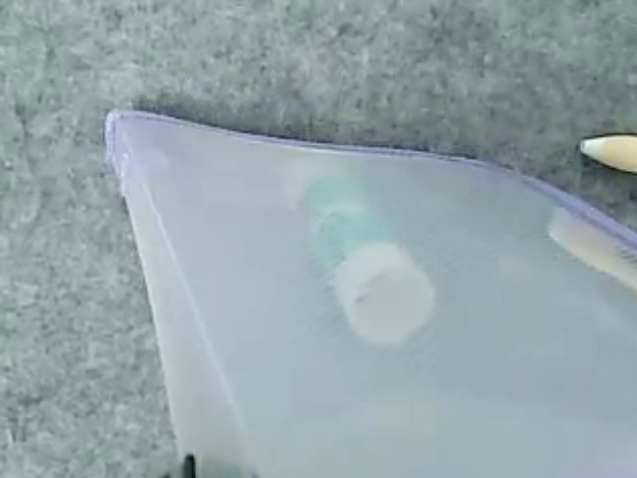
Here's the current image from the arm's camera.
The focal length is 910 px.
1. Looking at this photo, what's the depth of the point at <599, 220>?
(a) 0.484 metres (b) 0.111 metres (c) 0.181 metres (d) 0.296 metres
(d)
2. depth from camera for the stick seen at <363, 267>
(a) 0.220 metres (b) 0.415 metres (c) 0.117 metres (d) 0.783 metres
(a)
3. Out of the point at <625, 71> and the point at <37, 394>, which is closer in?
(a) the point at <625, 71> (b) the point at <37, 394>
(b)
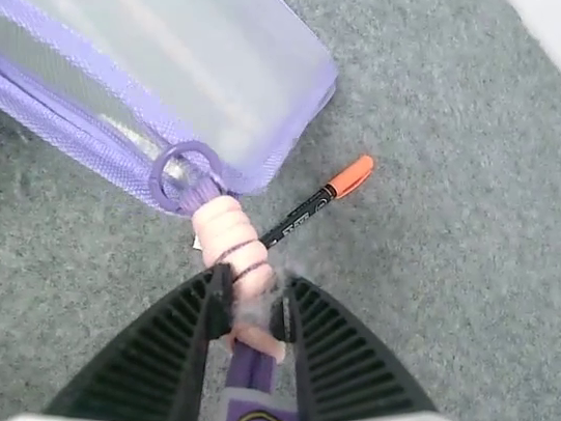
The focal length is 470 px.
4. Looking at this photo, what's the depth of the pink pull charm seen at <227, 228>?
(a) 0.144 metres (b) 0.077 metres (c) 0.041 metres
(a)
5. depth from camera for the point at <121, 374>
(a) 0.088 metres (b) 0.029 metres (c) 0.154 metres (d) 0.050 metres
(a)
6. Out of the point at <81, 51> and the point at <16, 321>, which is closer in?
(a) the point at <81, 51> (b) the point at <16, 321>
(a)
